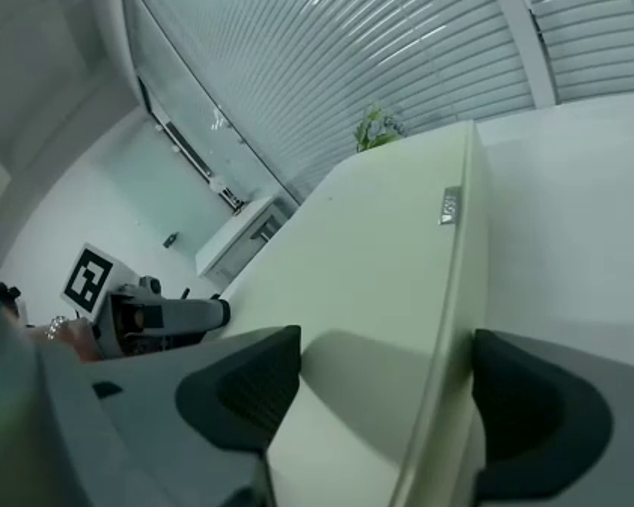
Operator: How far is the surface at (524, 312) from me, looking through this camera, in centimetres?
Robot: Estimated at 11.3 cm.
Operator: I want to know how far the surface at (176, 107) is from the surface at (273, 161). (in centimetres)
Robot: Roughly 108.5 cm in a straight line.
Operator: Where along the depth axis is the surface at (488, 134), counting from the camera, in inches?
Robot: It's 9.7 in away.
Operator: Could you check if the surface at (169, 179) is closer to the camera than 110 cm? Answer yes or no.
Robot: No
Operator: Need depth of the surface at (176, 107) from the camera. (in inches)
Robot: It's roughly 54.6 in from the lens.
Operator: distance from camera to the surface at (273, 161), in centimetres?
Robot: Somewhere near 101.6 cm.
